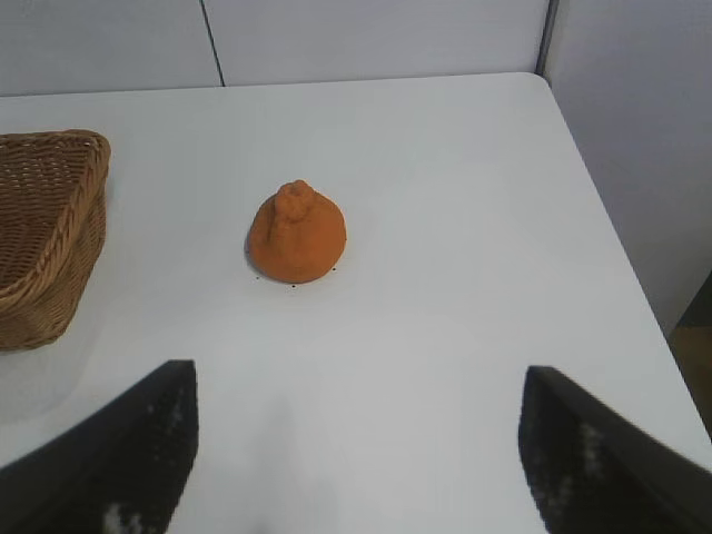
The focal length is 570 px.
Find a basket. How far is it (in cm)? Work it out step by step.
Pixel: (52, 171)
Endpoints: (55, 132), (55, 338)
Apparent size = 338 - 132 = 206 px
Physical size ≈ 17.3 cm
Distance from the camera = focal length · physical size / apparent size = 570 · 17.3 / 206 = 47.9 cm
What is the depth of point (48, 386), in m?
0.415
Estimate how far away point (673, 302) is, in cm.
102.1
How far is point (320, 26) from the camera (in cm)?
65.2
